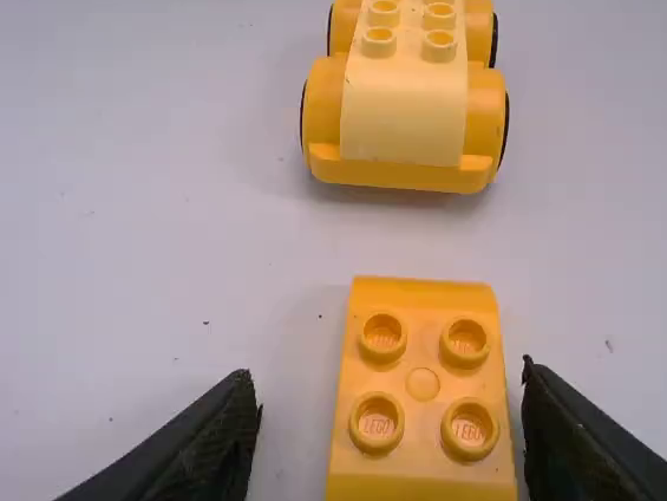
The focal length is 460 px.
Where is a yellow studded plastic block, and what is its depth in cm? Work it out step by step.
Location: (423, 384)
Edge pixels: (338, 391), (505, 391)
Apparent span = 505 - 338 = 167 px
Physical span ~ 3.1 cm
Depth = focal length * physical span / apparent span = 460 * 3.1 / 167 = 8.5 cm
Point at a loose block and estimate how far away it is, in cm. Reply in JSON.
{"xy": [423, 447], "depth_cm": 7.9}
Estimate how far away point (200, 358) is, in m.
0.107
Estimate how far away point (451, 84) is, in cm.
11.7
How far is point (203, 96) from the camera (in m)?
0.170
